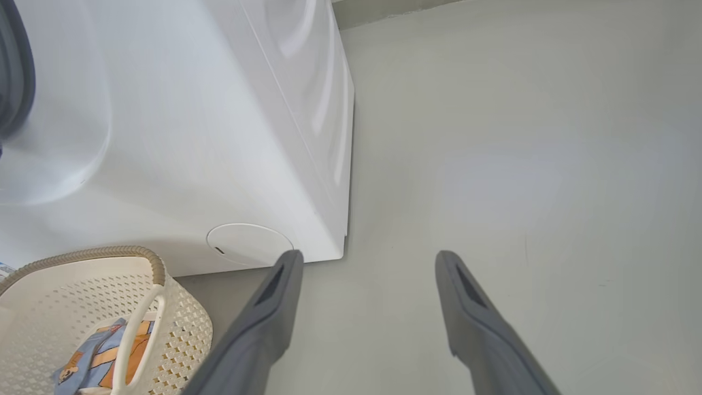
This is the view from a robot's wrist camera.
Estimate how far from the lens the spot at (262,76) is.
27.4 centimetres

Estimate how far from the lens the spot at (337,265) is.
46.4 centimetres

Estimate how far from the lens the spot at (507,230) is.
42.8 centimetres

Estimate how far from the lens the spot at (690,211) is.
37.5 centimetres

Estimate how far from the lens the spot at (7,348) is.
40.8 centimetres

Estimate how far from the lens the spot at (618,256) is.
36.9 centimetres

